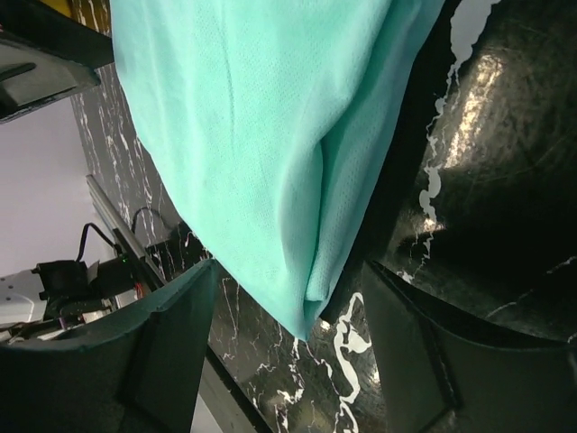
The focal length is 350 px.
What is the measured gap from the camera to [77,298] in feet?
1.768

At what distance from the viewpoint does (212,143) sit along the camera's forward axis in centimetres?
18.0

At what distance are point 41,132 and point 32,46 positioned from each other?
1.907ft

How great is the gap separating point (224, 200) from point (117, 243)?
0.553 meters

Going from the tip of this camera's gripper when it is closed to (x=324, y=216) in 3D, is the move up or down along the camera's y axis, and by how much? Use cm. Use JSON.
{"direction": "up", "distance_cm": 2.1}

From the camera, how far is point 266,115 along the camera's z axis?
0.140 m

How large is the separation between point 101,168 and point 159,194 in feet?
0.996

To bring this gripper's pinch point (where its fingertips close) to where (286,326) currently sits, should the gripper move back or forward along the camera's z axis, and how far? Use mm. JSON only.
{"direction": "forward", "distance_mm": 46}

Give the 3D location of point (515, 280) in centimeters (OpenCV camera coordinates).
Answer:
(7.3, 2.0, 11.5)

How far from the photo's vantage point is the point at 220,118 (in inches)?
6.66

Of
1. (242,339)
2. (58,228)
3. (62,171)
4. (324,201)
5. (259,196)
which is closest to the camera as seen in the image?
(324,201)

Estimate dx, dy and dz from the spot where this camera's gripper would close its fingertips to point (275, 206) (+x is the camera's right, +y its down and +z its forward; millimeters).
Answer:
(-5, -25, 3)

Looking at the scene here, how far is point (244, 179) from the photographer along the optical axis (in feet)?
0.556

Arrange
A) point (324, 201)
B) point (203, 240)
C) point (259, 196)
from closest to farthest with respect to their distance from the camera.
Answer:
1. point (324, 201)
2. point (259, 196)
3. point (203, 240)

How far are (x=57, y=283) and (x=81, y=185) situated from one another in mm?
346

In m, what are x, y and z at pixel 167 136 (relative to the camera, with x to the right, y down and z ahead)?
(-0.080, -0.054, 0.226)

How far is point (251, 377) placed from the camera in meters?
0.339

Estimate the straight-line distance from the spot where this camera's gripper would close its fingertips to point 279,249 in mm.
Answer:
18

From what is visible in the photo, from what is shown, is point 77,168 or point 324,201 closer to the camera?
point 324,201

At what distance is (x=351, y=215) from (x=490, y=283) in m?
0.054

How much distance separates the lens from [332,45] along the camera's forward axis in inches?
3.97

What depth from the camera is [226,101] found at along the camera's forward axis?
160mm

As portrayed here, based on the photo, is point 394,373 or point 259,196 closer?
point 394,373

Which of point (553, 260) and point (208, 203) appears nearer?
point (553, 260)

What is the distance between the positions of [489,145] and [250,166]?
0.097 m

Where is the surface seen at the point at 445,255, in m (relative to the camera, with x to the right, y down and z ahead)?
(0.058, 0.013, 0.132)

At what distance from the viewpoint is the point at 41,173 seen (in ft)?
2.406
